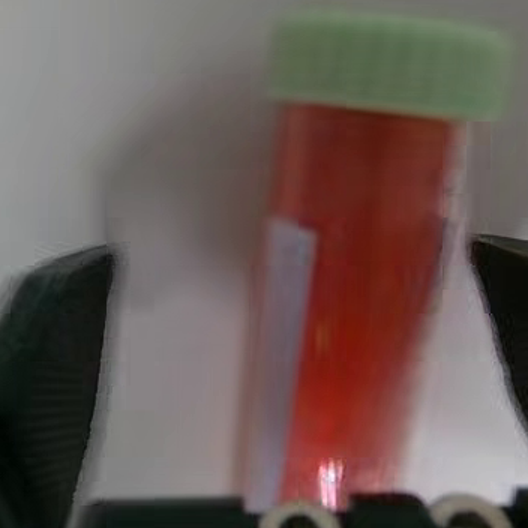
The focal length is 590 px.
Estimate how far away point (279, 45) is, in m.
0.077
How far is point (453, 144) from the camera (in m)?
0.086
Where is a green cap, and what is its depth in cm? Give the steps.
Location: (375, 62)
Edges: (385, 111), (396, 17)
Span in pixels = √((396 − 385)² + (111 − 17)²) = 95 px
True span ≈ 1.2 cm
Depth = focal length × true span ÷ span in pixels = 590 × 1.2 ÷ 95 = 7.5 cm
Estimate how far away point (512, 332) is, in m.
0.091
